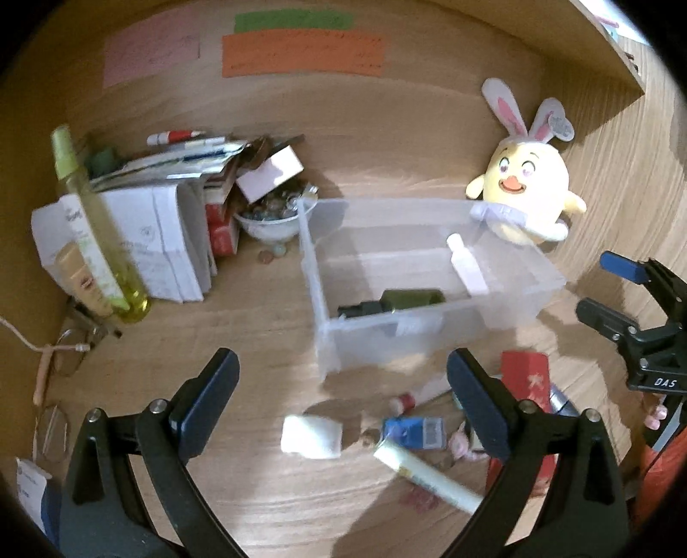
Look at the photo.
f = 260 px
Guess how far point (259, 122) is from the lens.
28.6 centimetres.
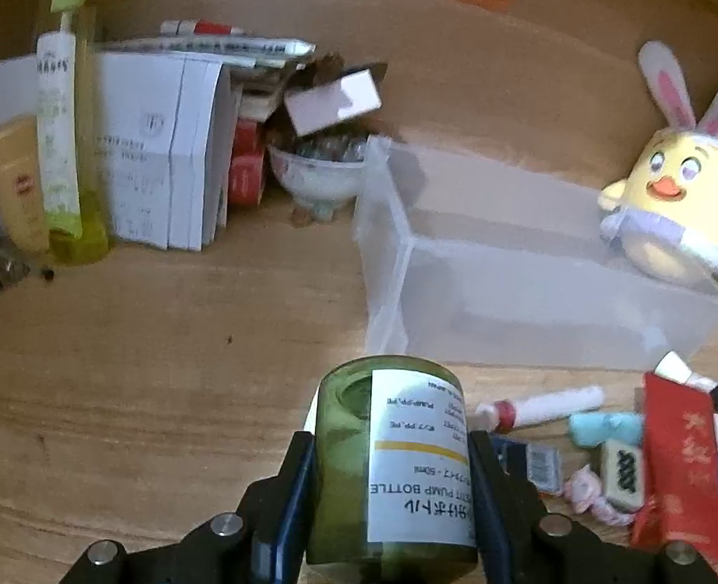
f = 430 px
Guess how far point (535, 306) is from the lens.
20.9 centimetres.
